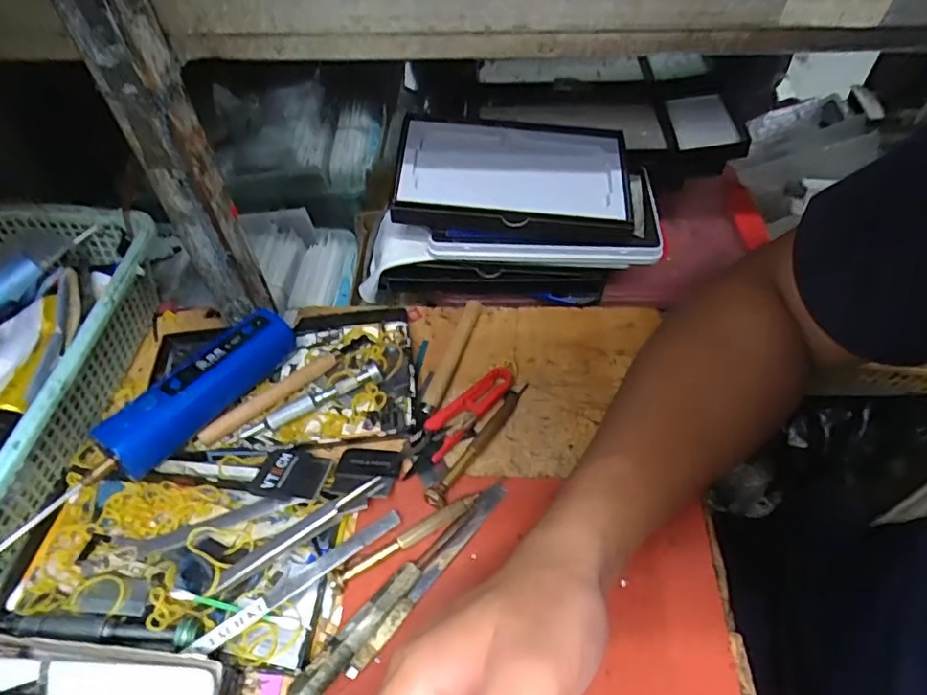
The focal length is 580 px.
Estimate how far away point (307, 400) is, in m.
0.374
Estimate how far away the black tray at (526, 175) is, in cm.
44.9
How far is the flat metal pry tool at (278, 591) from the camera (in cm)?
31.5
